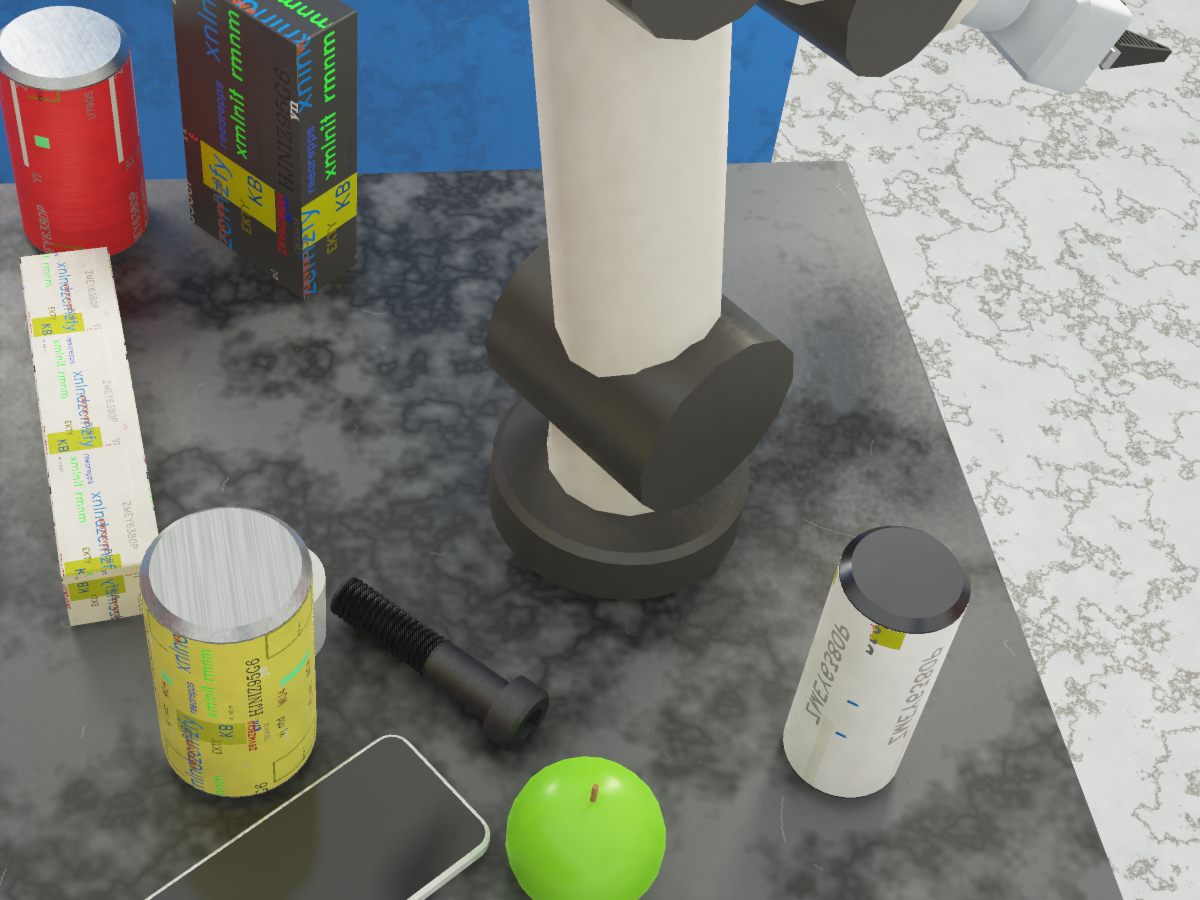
Prompt: How wide do my fingers need to spread to hold the box at (89,432)?
Response: 44 mm

Prompt: width of the can at (874,659)?
Response: 51 mm

Prompt: How long would a straight line from the box at (89,432) to the bolt at (445,665) be?
Response: 204 mm

Prompt: Range to the bolt?
Response: 806 mm

Prompt: If I'm looking through this camera, how far away is the box at (89,432)?
Response: 853 mm

